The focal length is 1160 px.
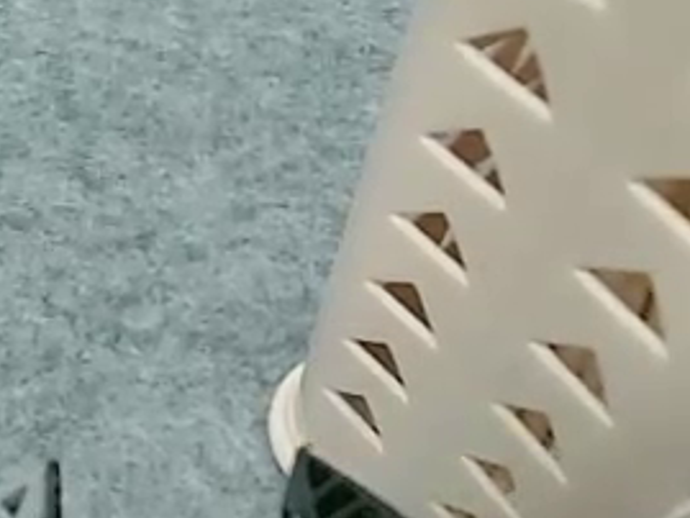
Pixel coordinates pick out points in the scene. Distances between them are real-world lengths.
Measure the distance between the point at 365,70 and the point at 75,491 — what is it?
0.120 meters

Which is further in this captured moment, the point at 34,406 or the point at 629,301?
the point at 34,406

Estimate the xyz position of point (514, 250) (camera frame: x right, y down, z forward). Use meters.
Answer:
(0.018, -0.001, 0.132)

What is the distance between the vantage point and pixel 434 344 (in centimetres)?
15.2

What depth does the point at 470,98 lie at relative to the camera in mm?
126

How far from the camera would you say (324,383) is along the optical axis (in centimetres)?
17.8

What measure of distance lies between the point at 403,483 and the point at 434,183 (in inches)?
2.17

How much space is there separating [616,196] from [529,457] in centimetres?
4.3

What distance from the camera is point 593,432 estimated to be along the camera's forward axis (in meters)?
0.137

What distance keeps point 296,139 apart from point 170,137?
0.027 metres

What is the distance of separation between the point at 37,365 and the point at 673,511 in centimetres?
10.8

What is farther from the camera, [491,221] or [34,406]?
[34,406]

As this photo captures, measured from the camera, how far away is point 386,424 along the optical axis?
170 millimetres

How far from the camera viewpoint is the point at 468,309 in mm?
143

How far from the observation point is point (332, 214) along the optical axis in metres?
0.236

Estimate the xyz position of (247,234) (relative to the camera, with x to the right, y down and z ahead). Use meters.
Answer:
(-0.019, -0.005, 0.227)

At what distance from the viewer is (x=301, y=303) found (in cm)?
22.1

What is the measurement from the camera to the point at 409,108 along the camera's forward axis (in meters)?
0.134

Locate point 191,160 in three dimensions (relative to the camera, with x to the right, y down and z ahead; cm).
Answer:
(-3.1, -2.0, 23.4)

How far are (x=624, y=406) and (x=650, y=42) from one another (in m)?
0.042
